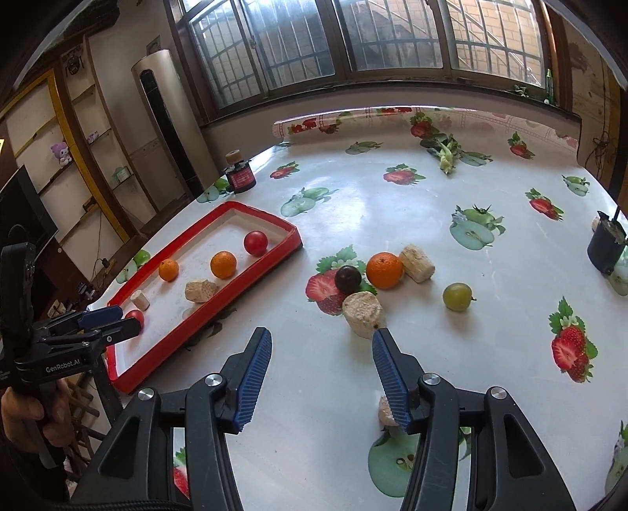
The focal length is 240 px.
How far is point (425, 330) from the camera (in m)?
0.19
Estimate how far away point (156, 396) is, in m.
0.06
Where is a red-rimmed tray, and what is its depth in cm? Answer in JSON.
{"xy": [204, 315], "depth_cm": 23.3}
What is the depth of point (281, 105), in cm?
135.5
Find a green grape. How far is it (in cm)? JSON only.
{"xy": [457, 297], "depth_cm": 18.7}
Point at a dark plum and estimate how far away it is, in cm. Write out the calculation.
Position in the image: (347, 279)
Opposite edges: (335, 284), (361, 274)
Span in pixels = √((361 - 335)² + (284 - 274)²) = 28 px
Actual span ≈ 2.7 cm
Distance = focal length · actual span / span in pixels = 240 · 2.7 / 28 = 23.1 cm
